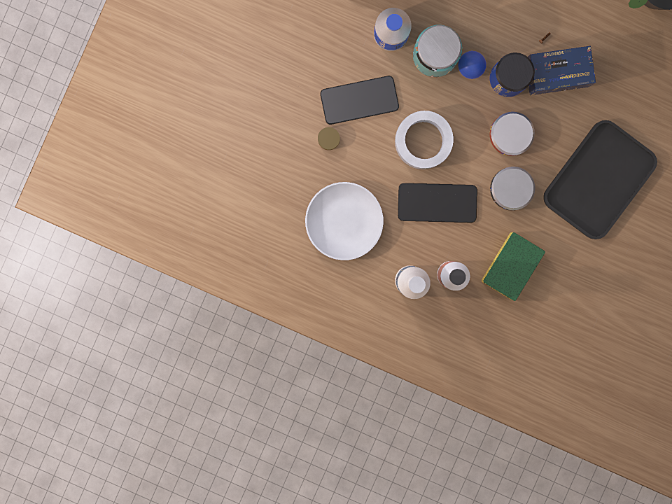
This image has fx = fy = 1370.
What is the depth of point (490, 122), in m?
2.693
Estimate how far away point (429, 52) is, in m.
2.572
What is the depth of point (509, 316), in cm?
269.7
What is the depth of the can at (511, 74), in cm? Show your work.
Real size ≈ 9.4 cm
Opposite edges: (495, 91), (528, 58)
Size in the image = √((528 − 495)² + (91 − 58)²) = 47 px
Distance from the camera = focal length × real size / size in the image = 1370 × 9.4 / 47 = 274.0 cm
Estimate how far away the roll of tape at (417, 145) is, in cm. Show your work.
Real size ≈ 11.4 cm
Opposite edges: (403, 161), (444, 119)
Size in the image = √((444 − 403)² + (161 − 119)²) = 59 px
Distance from the camera = focal length × real size / size in the image = 1370 × 11.4 / 59 = 264.7 cm
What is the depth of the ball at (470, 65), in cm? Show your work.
Real size ≈ 5.3 cm
Opposite edges: (458, 65), (486, 65)
Size in the image = 486 − 458 = 28 px
Distance from the camera = focal length × real size / size in the image = 1370 × 5.3 / 28 = 259.3 cm
